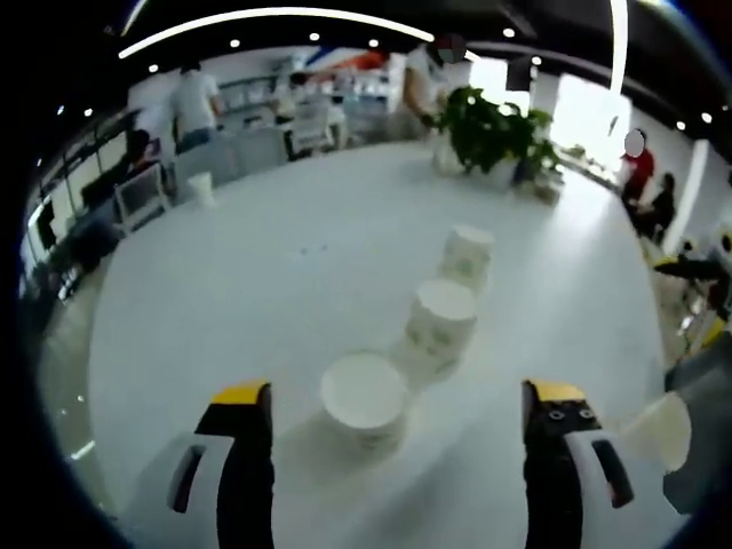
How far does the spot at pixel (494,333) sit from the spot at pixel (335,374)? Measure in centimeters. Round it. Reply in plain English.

20 cm

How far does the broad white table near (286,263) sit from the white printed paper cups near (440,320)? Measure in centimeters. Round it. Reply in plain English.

26 cm

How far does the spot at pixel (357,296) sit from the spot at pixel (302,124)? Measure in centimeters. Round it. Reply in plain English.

266 cm

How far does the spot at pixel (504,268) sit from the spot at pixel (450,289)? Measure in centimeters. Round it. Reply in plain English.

20 cm

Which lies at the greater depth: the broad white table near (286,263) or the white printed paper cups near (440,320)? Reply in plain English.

the broad white table

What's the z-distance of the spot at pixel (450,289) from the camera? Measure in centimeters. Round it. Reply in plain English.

The camera is 20 cm from the spot at pixel (450,289).

